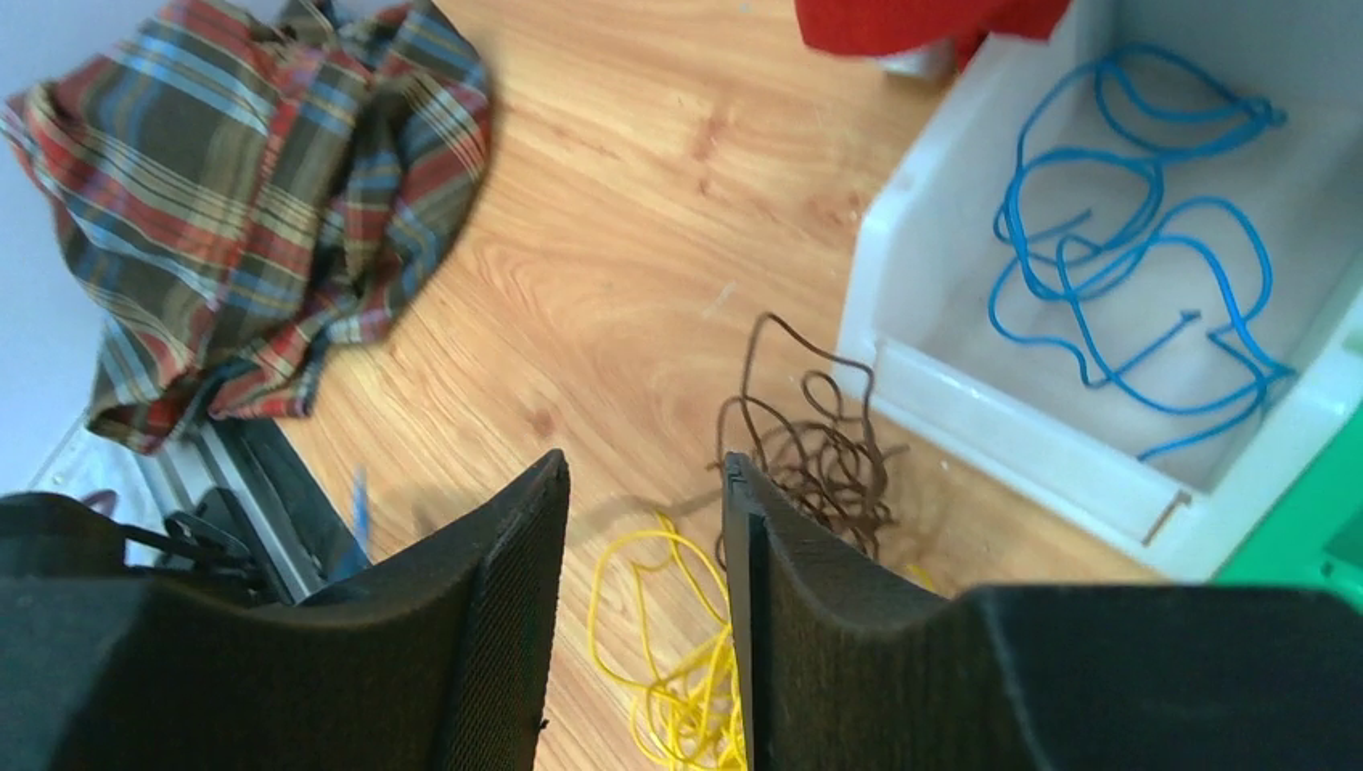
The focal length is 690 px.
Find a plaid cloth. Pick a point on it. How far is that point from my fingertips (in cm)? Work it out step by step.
Where the fingertips would meet: pixel (647, 472), depth ≈ 14.9 cm
Plaid cloth: pixel (259, 193), depth ≈ 37.7 cm
Ahead = object depth - fingertip depth = 37.7 - 14.9 = 22.8 cm
Right of the fingertips ≈ -22.3 cm
Down from the fingertips ≈ -12.3 cm
Total distance = sqrt(ahead^2 + right^2 + down^2) = sqrt(22.8^2 + (-22.3)^2 + (-12.3)^2) = 34.2 cm
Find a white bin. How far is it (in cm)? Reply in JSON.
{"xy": [1029, 458], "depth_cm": 20.2}
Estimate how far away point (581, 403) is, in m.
0.331
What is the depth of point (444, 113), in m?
0.413
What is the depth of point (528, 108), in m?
0.428
